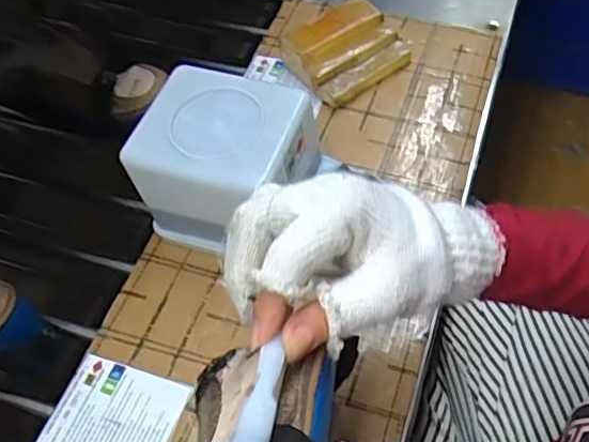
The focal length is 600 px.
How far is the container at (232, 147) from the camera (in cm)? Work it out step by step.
Endpoints: (120, 156), (320, 156)
Actual span ~ 15.0 cm
Span in the image = 320 - 120 = 200 px
Distance = focal length * actual span / span in the image = 600 * 15.0 / 200 = 45.0 cm
